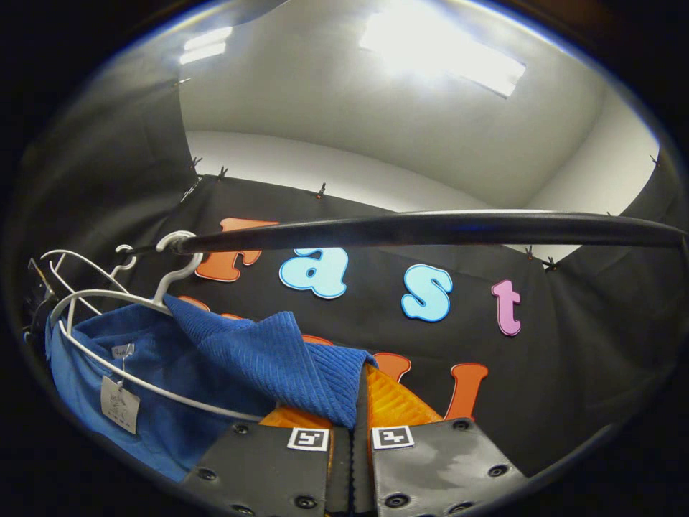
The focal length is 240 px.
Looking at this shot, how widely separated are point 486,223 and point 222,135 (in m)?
3.416

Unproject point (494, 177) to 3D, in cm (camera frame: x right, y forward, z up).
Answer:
(156.3, 190.2, 98.2)

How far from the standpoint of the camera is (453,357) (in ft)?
1.835

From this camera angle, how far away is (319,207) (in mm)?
961

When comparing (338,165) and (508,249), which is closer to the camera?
(508,249)

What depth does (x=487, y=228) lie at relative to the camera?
0.104 m

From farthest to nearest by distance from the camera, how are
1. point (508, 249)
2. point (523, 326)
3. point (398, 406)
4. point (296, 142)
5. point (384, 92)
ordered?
point (296, 142) > point (384, 92) > point (508, 249) > point (523, 326) > point (398, 406)

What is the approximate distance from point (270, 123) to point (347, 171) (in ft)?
4.089

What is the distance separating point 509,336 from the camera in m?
0.591

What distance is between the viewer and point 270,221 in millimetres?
875

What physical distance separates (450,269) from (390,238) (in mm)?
722

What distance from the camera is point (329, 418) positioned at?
74 mm

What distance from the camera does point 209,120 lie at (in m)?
2.175

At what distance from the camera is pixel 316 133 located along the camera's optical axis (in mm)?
2198

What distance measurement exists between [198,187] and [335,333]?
1.105 m

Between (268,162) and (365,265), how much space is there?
1876 millimetres

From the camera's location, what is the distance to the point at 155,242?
754 mm

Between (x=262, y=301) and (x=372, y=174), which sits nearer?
(x=262, y=301)

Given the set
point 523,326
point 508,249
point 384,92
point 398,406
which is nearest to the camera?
point 398,406

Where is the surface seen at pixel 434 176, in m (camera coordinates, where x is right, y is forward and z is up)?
(0.969, 2.210, 1.013)

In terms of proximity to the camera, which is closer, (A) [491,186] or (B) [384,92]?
(B) [384,92]

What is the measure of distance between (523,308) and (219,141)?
3.401m

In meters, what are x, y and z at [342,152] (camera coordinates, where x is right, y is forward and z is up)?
(-0.021, 2.284, 1.319)
